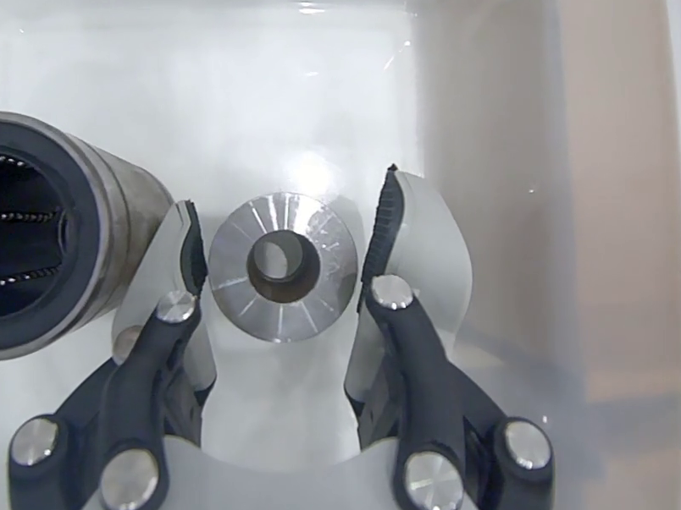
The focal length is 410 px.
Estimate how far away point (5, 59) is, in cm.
15.0
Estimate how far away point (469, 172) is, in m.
0.135
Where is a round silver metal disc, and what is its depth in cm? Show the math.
Position in the image: (281, 258)
Opposite edges: (283, 192), (283, 342)
Size in pixels = 342 - 192 = 150 px
Real size ≈ 3.8 cm
Depth = focal length * real size / size in pixels = 410 * 3.8 / 150 = 10.4 cm
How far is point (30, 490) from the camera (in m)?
0.061
